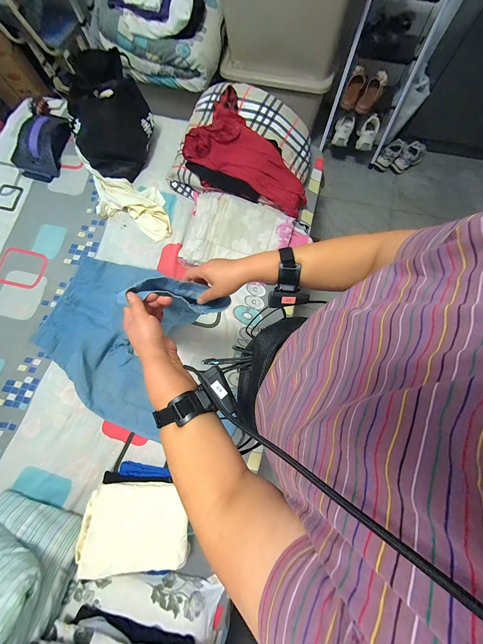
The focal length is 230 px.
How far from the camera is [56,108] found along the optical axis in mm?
1219

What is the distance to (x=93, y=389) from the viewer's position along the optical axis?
85.3 centimetres

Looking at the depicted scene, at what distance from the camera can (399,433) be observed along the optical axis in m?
0.145

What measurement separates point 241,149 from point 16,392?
4.184 ft

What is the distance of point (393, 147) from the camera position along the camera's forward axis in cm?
163.7

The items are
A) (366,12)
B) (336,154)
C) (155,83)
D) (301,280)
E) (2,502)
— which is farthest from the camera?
(336,154)

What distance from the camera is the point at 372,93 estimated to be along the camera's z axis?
1.418 meters

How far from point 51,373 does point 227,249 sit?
841 mm

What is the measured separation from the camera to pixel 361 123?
5.066ft

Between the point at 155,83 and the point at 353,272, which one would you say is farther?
the point at 155,83

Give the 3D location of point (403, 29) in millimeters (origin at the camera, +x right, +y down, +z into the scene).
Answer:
(923, -1672, 1307)

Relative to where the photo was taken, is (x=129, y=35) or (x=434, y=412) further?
(x=129, y=35)

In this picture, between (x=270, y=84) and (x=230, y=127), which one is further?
(x=270, y=84)

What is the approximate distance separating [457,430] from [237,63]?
2.044 m

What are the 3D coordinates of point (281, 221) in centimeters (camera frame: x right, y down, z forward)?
(15.7, -39.2, 89.4)

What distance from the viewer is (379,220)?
1.657 meters

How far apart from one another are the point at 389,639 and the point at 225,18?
2.061 m

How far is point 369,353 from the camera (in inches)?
8.19

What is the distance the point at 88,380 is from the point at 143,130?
1.107m

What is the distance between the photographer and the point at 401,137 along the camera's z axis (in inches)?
63.23

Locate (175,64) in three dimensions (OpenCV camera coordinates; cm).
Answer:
(-37.7, -148.0, 131.4)

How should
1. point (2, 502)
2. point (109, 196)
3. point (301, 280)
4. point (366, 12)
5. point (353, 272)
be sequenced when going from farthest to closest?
point (366, 12) → point (109, 196) → point (2, 502) → point (301, 280) → point (353, 272)

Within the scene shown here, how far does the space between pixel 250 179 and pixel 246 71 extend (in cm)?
111.8
